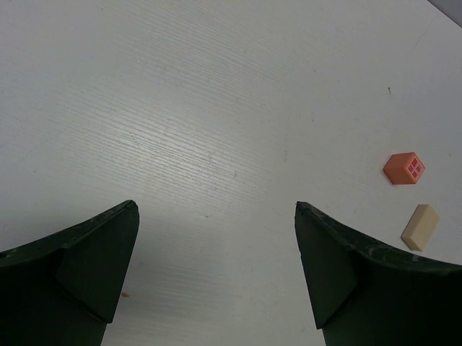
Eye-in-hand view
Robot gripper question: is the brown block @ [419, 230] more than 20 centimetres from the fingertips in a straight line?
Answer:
yes
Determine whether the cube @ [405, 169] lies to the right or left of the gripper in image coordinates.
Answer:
right
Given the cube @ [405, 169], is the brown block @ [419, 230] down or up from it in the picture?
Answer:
down
